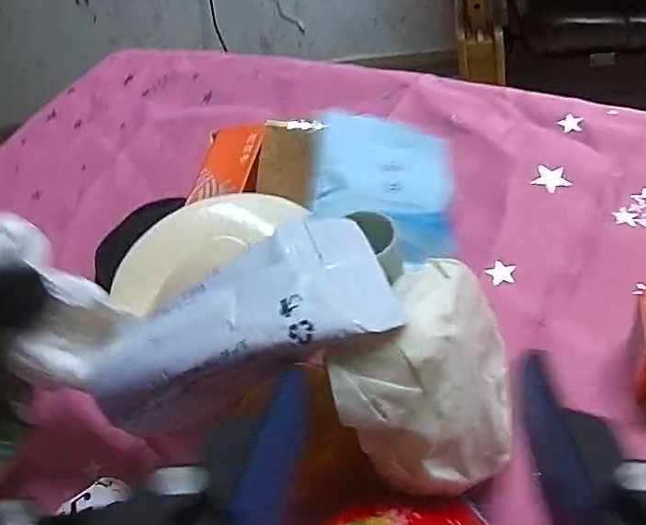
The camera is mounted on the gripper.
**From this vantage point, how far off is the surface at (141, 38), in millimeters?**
roughly 1709 millimeters

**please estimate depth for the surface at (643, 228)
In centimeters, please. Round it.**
roughly 18 centimeters

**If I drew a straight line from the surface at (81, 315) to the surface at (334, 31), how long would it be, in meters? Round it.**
roughly 1.61 meters

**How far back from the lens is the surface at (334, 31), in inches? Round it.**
roughly 63 inches

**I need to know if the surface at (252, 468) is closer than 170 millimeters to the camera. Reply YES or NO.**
YES

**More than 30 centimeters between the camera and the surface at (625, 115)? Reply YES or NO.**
NO

